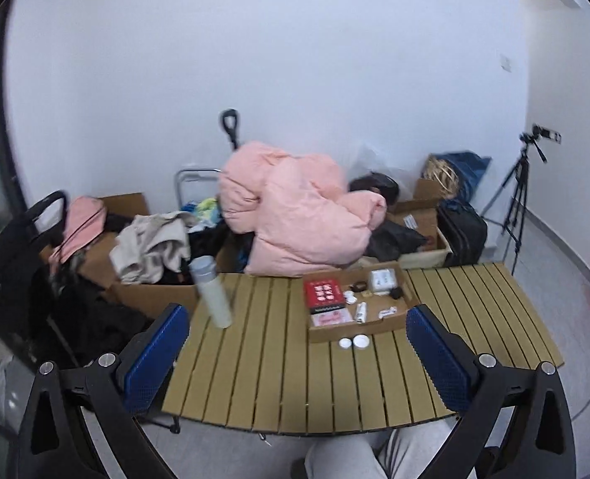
- What distance is pixel (481, 126) from the camera at, in inches?
- Estimated at 40.6 inches.
- what depth is pixel (129, 128) at
Give it in inches.
- About 41.5 inches.
- Let me know the depth of pixel (474, 50). Give it in inches.
- Close to 31.7 inches.
- Camera distance of pixel (495, 109), in inches?
- Maybe 38.0 inches.
